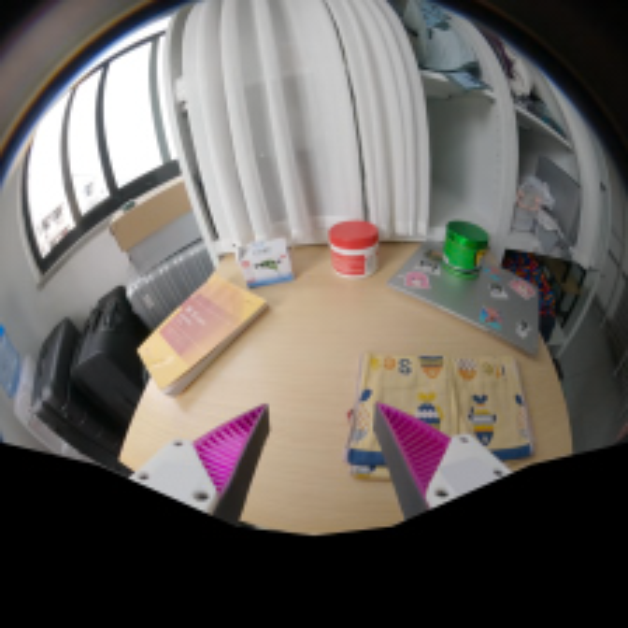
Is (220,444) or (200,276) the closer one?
(220,444)

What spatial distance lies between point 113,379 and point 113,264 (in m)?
0.58

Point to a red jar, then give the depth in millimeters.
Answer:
(354, 248), 431 millimeters

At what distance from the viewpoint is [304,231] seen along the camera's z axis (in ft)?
1.65

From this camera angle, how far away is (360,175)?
42.6 cm

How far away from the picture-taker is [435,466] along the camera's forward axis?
0.249 feet

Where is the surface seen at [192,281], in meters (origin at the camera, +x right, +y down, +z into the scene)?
(-0.450, -0.116, 0.819)

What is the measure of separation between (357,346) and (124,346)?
31.19 inches

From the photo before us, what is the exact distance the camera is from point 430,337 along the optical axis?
35.1 centimetres

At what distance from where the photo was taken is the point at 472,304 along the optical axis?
0.36 meters

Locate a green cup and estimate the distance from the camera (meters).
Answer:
(463,248), 0.379 meters

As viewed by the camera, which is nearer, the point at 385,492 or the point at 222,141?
the point at 385,492

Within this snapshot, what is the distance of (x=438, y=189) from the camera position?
74.6cm

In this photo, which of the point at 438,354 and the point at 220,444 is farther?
the point at 438,354

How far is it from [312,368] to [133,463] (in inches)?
13.30

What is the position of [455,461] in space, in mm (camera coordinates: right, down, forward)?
(59, 61, 75)

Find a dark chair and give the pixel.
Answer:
(99,351)

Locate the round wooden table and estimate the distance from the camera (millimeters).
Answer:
[295, 365], 352 millimeters

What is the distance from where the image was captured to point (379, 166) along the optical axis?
0.39 metres

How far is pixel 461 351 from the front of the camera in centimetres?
32.2

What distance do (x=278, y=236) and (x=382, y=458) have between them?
0.49 metres
